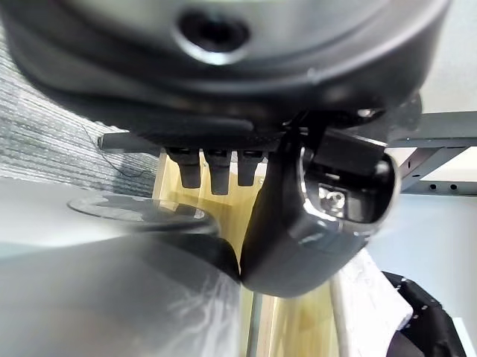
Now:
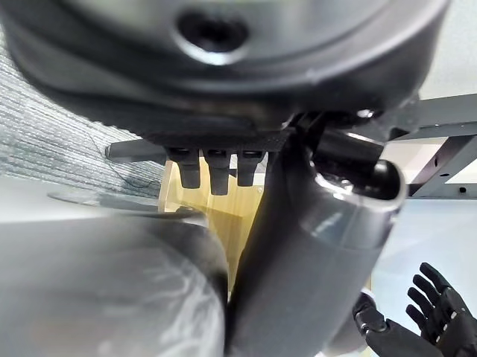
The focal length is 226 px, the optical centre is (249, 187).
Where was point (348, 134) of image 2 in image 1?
moved
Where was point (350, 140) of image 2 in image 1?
on the gripper
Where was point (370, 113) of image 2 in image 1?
on the gripper
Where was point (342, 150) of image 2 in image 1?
on the gripper
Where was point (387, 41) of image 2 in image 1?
on the gripper
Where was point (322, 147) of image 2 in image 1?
on the gripper
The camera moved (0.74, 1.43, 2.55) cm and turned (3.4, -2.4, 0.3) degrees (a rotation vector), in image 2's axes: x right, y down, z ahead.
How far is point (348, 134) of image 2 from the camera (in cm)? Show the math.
Match in image 1: it moved, so can't triangulate
Depth by eye ≈ 6.1 cm
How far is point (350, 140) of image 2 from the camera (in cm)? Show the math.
Match in image 1: it moves with the camera, so can't triangulate
Depth by eye ≈ 6.2 cm
